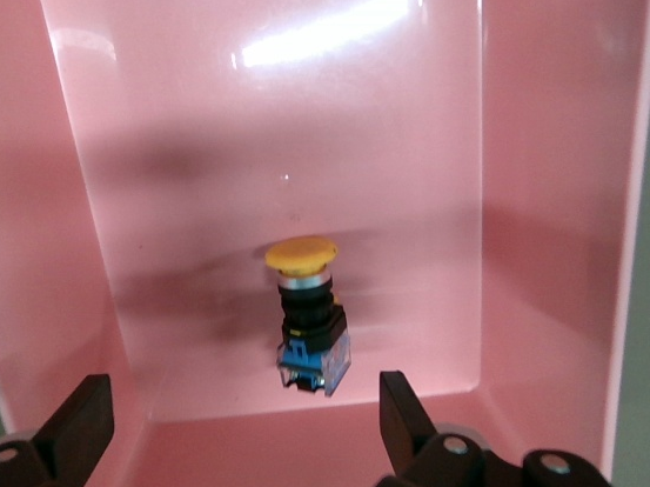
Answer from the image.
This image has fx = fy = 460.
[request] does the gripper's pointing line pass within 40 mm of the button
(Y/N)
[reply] Y
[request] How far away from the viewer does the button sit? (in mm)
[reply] About 240 mm
